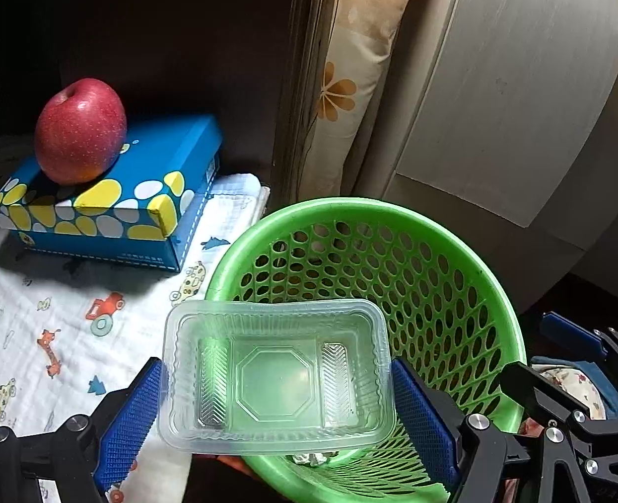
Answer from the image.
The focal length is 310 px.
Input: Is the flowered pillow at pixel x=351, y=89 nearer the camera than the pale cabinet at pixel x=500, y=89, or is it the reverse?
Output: the pale cabinet
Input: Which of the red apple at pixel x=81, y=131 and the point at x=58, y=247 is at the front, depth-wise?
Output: the red apple at pixel x=81, y=131
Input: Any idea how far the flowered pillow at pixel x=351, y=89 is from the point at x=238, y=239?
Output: 46.3 cm
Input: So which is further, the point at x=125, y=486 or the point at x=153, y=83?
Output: the point at x=153, y=83
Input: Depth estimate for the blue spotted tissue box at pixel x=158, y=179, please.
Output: 20.9 cm
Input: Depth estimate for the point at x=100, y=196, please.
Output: 19.3 cm
